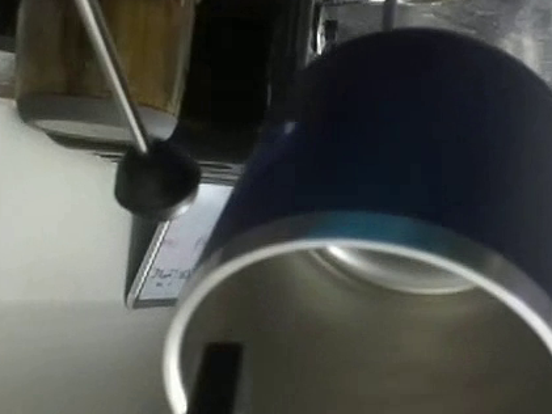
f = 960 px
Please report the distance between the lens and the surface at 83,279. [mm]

Roughly 1110 mm.

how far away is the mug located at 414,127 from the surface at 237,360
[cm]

The distance is about 7.7 cm.

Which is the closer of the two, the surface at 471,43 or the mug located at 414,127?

It looks like the mug located at 414,127 is nearer.

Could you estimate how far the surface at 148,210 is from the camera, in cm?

Looks like 25.8 cm.

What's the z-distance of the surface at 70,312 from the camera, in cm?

About 107.8 cm from the camera.

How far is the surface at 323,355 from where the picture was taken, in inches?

It's about 10.0 in away.

